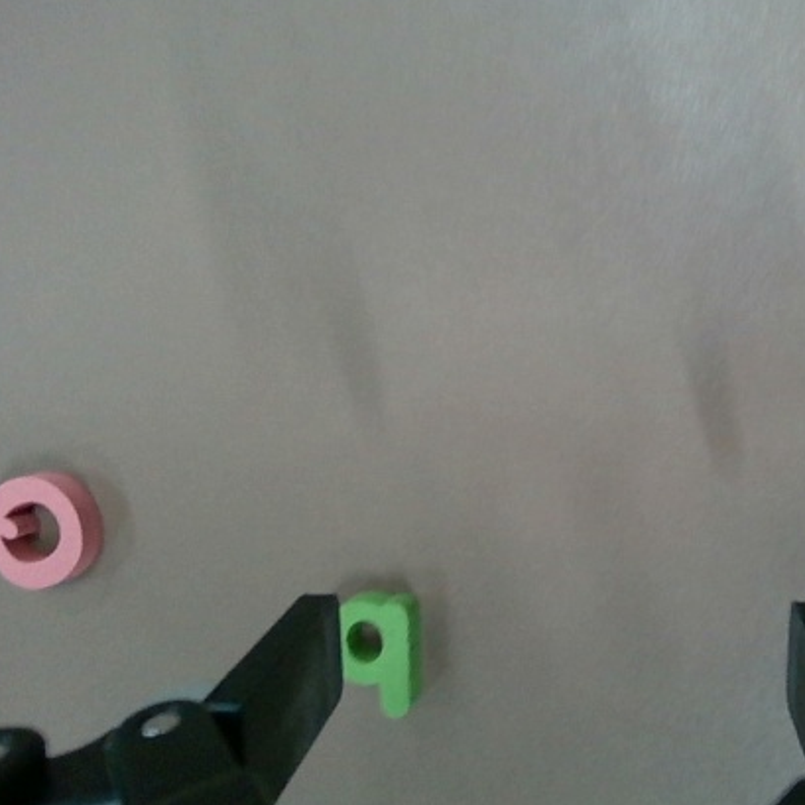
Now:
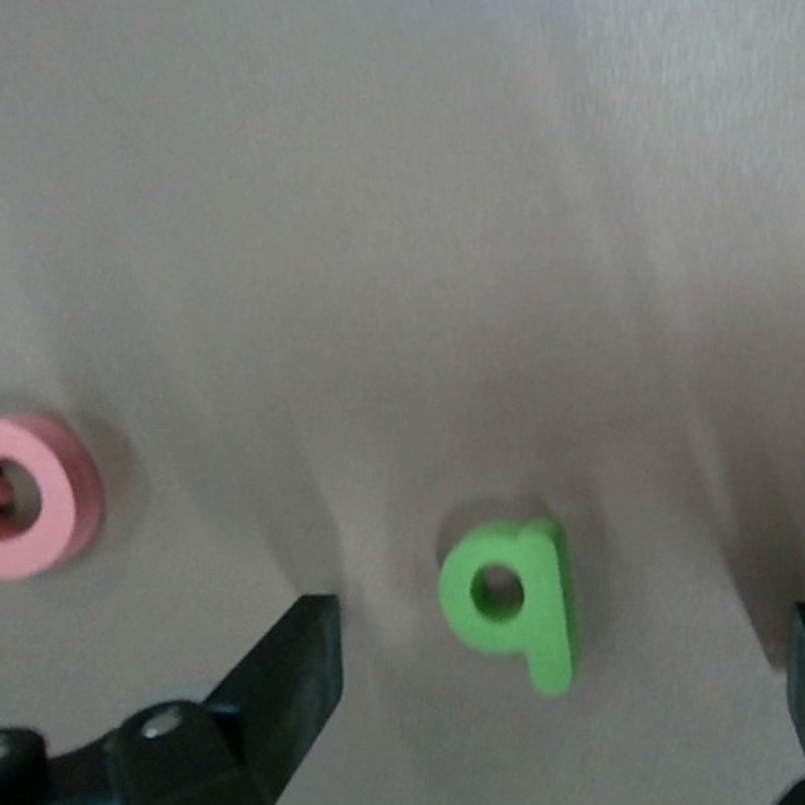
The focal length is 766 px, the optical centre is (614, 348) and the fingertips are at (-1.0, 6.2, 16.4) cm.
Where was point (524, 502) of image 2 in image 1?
[393, 579]
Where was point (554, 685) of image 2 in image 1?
[397, 711]
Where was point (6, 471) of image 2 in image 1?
[36, 511]
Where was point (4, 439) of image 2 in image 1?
[38, 490]
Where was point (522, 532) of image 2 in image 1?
[387, 601]
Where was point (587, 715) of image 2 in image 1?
[421, 736]
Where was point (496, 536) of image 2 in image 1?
[369, 602]
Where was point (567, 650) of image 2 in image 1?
[408, 686]
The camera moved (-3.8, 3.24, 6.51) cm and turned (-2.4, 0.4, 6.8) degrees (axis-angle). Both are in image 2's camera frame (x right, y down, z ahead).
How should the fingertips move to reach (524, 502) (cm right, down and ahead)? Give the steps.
Same point in image 1: (393, 579)
Lens distortion: small
With the camera's turn undone = (393, 579) rotated by (2.4, -0.4, -6.8) degrees = (417, 569)
Shift in x = 417 - 524 = -107 px
Pixels from centre = 417 - 614 = -197 px
Depth = (focal length * move right - pixels from centre * move ahead) / shift = (766 * (-3.8) - (-197) * 6.51) / (-107) = (-2910.8 - (-1282.47)) / (-107) = -1628.33 / (-107) = 15.2 cm
Right of the camera = (x - centre x) * depth / focal length = (524 - 614) * 15.2 / 766 = -1.8 cm
Down from the camera = (y - centre y) * depth / focal length = (502 - 348) * 15.2 / 766 = 3.1 cm
From the fingertips = (right, down, depth) - fingertips = (-1.8, 3.1, 15.2) - (-1.0, 6.2, 16.4) = (-0.8, -3.1, -1.2) cm
Would the fingertips close on that exact spot? no
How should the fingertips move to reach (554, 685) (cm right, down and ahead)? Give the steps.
Same point in image 1: (397, 711)
Lens distortion: small
With the camera's turn undone = (397, 711) rotated by (2.4, -0.4, -6.8) degrees = (437, 696)
Shift in x = 437 - 554 = -117 px
Pixels from centre = 437 - 614 = -177 px
Depth = (focal length * move right - pixels from centre * move ahead) / shift = (766 * (-3.8) - (-177) * 6.51) / (-117) = (-2910.8 - (-1152.27)) / (-117) = -1758.53 / (-117) = 15.0 cm
Right of the camera = (x - centre x) * depth / focal length = (554 - 614) * 15.0 / 766 = -1.2 cm
Down from the camera = (y - centre y) * depth / focal length = (685 - 348) * 15.0 / 766 = 6.6 cm
From the fingertips = (right, down, depth) - fingertips = (-1.2, 6.6, 15.0) - (-1.0, 6.2, 16.4) = (-0.2, 0.4, -1.4) cm
Would the fingertips close on that exact spot? yes
